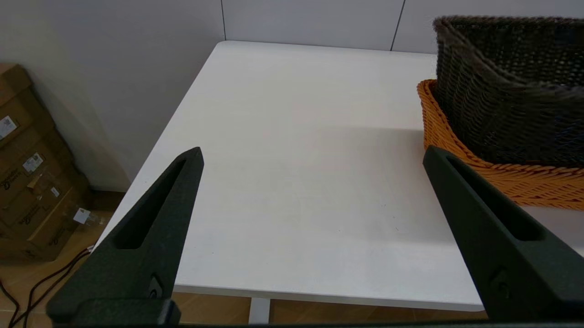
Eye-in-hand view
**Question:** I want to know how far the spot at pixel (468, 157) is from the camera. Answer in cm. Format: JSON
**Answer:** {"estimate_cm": 33.2}

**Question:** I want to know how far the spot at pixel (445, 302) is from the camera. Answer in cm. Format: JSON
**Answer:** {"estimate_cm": 28.4}

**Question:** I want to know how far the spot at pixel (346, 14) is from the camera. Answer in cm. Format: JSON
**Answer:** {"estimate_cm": 67.6}

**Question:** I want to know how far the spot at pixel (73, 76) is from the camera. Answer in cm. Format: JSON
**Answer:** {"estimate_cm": 79.0}

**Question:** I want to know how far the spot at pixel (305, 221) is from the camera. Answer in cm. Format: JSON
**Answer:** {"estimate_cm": 34.0}

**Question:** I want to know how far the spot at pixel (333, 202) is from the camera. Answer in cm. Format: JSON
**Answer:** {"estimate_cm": 36.5}

